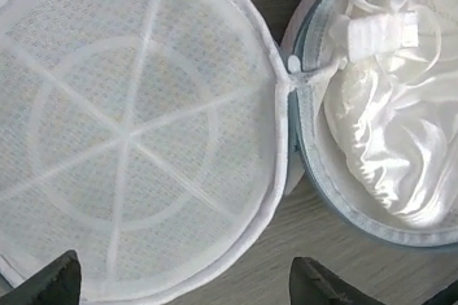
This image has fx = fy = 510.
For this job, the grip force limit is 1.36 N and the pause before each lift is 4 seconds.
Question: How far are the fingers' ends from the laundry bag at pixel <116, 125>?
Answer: 10.8 cm

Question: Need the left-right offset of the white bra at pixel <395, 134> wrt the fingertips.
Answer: right by 12.0 cm

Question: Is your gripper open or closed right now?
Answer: It looks open.

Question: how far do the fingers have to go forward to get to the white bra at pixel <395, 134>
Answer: 14.1 cm

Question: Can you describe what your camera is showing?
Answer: A round white mesh bag lies open on a greyish-brown wood-look surface, with shiny white fabric in the part on the right and dark gripper tips at the bottom edge.

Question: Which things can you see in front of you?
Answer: I can see a round white mesh lid, a mesh container with shiny white fabric inside, a wood-look surface and two dark gripper fingertips.

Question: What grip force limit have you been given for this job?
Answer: My grip force limit for this job is 1.36 N.

